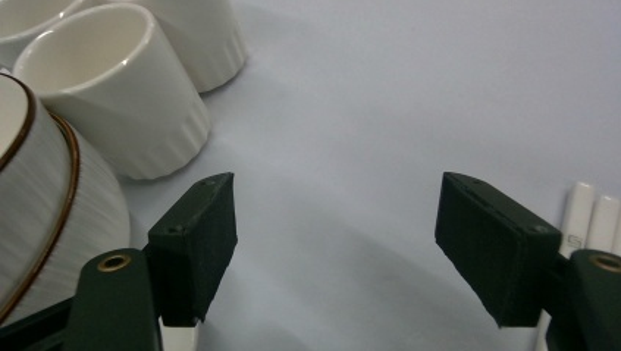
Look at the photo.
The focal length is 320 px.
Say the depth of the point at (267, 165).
17.4 centimetres
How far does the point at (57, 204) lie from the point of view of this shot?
9.5 centimetres
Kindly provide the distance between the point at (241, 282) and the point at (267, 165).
6.3 centimetres
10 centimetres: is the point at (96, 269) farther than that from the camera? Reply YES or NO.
NO
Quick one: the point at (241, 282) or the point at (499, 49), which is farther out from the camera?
the point at (499, 49)
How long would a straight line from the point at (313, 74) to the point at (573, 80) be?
14.6 centimetres
